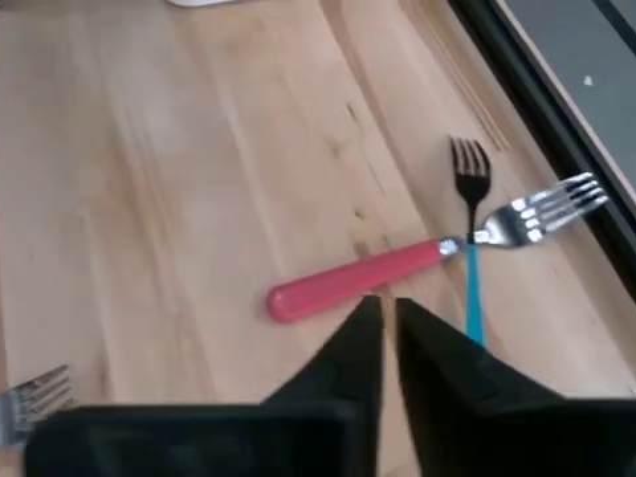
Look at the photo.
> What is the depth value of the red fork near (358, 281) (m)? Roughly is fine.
roughly 0.23 meters
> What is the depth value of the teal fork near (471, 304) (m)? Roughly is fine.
roughly 0.22 meters
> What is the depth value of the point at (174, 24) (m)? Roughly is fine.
roughly 0.30 meters
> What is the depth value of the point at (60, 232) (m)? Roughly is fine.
roughly 0.24 meters
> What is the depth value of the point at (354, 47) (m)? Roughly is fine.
roughly 0.30 meters
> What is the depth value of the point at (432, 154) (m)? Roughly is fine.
roughly 0.27 meters
